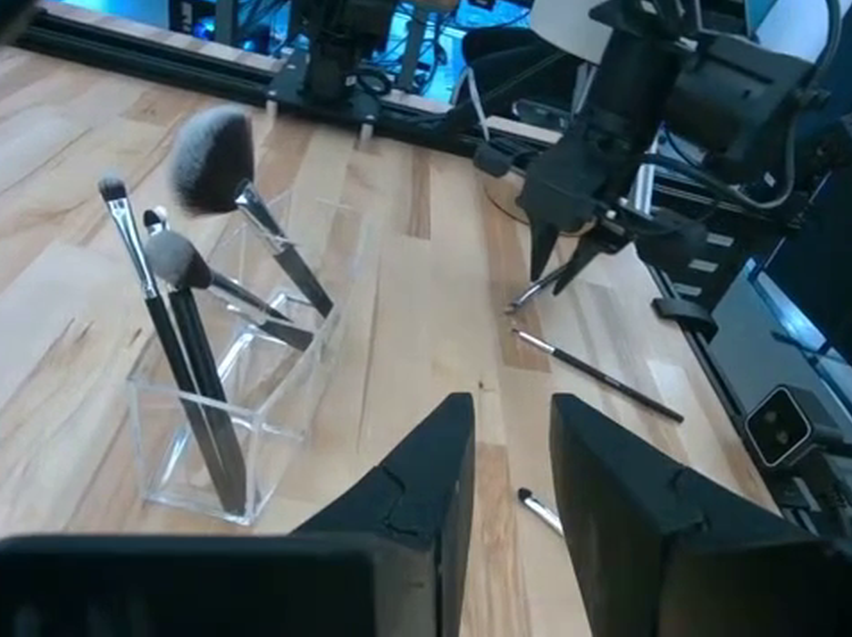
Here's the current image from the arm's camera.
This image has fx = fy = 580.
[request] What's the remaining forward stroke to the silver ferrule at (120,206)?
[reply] around 0.137 metres
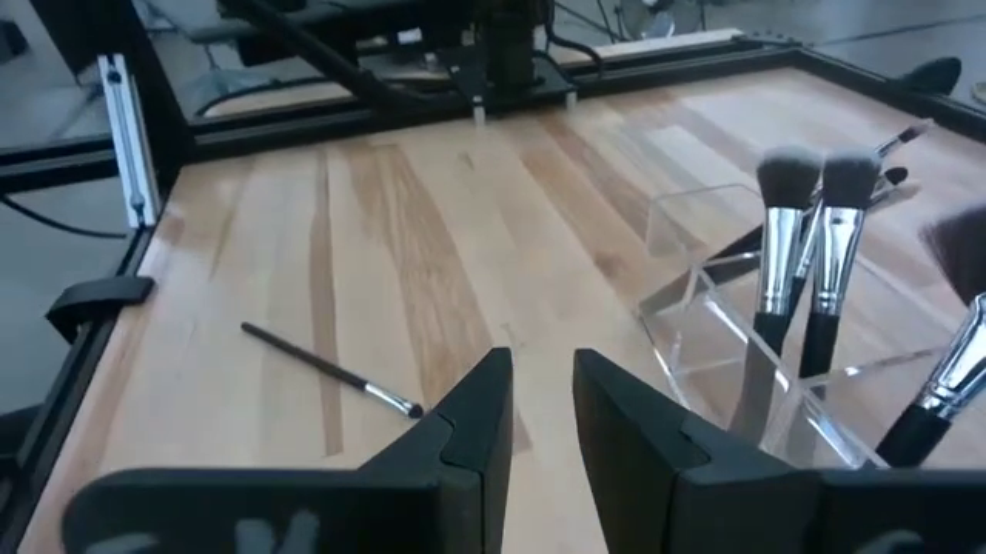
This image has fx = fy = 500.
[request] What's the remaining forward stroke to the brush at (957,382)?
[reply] around 0.044 metres
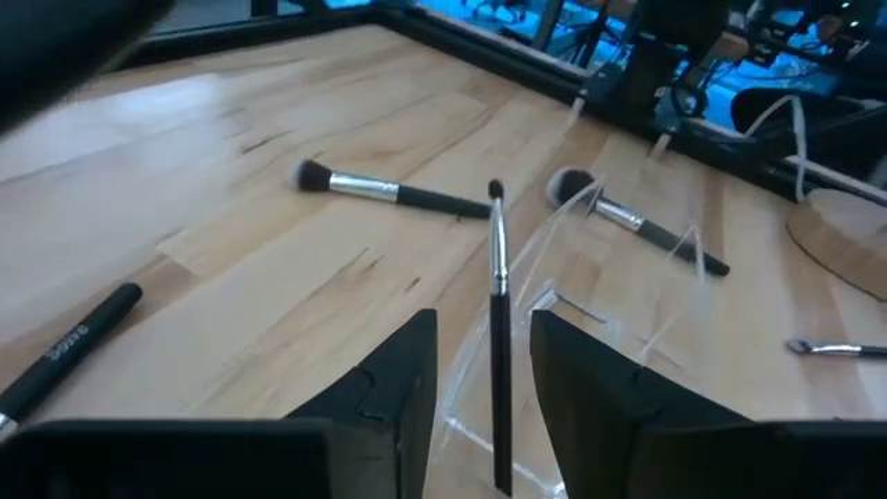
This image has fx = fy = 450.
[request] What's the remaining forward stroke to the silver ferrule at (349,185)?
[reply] around 0.213 metres
